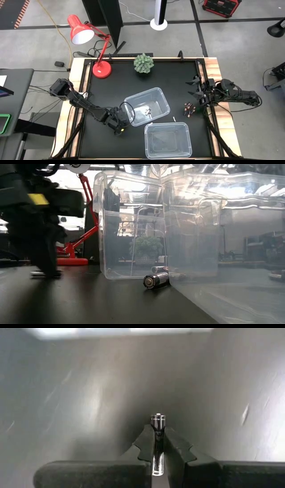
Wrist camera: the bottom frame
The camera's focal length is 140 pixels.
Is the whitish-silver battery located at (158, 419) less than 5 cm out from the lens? Nope.
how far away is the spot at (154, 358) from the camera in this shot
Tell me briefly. Somewhere near 10.7 cm.
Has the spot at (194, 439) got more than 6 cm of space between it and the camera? Yep.
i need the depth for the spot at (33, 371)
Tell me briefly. 10.5 cm from the camera.
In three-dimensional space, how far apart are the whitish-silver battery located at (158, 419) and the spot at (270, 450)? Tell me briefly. About 9.4 cm.
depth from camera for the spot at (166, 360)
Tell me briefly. Approximately 10.7 cm.
